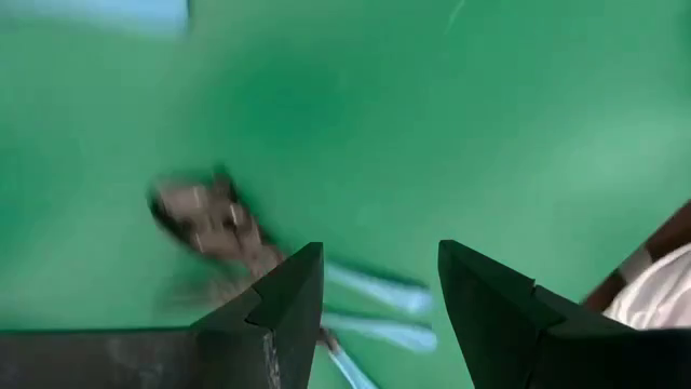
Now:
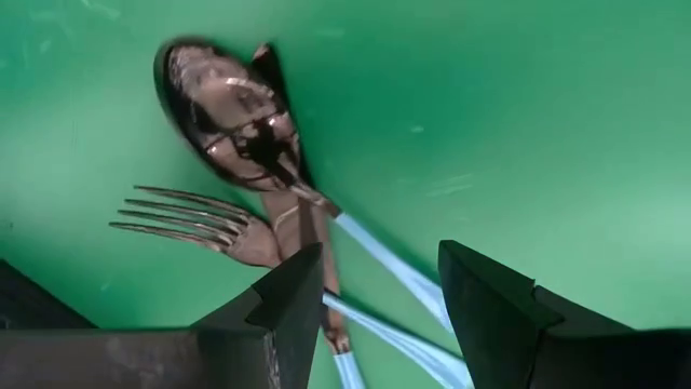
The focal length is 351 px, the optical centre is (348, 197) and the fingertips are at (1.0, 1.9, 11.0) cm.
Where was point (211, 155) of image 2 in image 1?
[198, 246]
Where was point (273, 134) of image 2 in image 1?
[235, 223]
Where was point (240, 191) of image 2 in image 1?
[228, 265]
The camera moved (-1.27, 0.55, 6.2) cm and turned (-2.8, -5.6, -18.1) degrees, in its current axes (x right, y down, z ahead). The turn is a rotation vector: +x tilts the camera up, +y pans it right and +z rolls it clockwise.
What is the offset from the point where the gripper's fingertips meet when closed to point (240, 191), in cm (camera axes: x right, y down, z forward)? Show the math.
Same point in image 1: (228, 265)
Lens distortion: small, but the shift is too small to rely on once the turn is undone
Estimated depth ≈ 12.8 cm
Right of the camera = (x - centre x) · depth / focal length = (240 - 348) · 12.8 / 351 = -3.9 cm
Down from the camera = (y - centre y) · depth / focal length = (191 - 197) · 12.8 / 351 = -0.2 cm
From the fingertips = (right, down, depth) - fingertips = (-3.9, -0.2, 12.8) - (1.0, 1.9, 11.0) = (-4.9, -2.1, 1.8) cm
Between the fingers? no
